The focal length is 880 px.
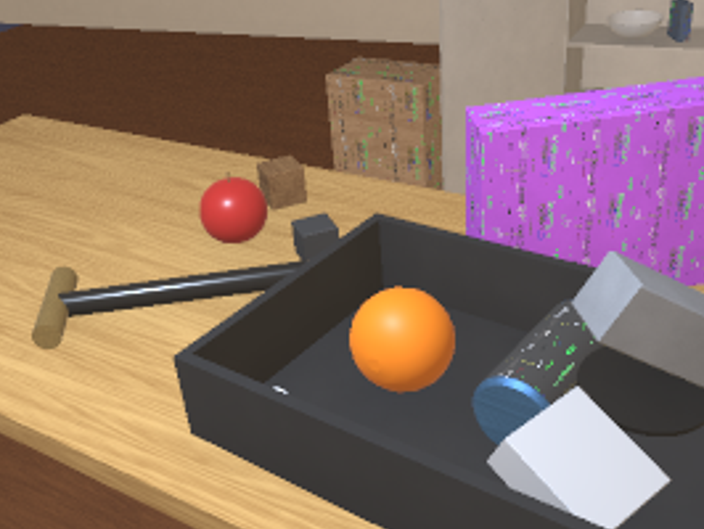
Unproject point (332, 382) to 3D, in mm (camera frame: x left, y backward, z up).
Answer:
(17, -718, -97)

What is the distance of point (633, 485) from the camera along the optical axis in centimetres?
52.9

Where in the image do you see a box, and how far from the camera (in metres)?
(578,464), 0.530 metres

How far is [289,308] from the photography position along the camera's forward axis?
728mm

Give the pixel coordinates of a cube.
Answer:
[281, 181]

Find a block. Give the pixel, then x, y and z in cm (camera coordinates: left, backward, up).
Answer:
[676,329], at (-19.6, -54.9, -4.1)

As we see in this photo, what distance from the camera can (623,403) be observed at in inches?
23.05

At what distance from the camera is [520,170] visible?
28.86 inches

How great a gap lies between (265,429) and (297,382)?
0.114 metres

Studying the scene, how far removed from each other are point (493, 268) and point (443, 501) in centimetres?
27.1

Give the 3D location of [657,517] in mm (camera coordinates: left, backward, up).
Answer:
(-196, -568, -163)

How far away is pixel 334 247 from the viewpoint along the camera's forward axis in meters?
0.767

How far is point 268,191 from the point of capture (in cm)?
100.5

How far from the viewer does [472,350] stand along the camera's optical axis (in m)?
0.742

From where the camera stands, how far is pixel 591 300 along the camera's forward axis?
22.42 inches
